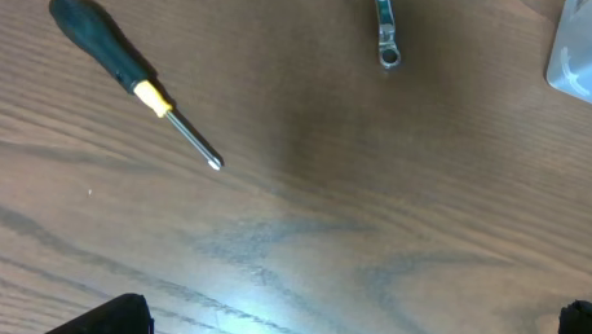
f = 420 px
**With a barrier placed midway between the shiny metal wrench near <387, 47> and the black screwdriver handle near <79, 18>, which side of it in the image, left or right, would the arm reach to grab the shiny metal wrench near <387, 47>?**
Right

**Which half, bottom or top, does the shiny metal wrench near <387, 47> occupy after the frame is given a three-quarter turn clockwise?**
Top

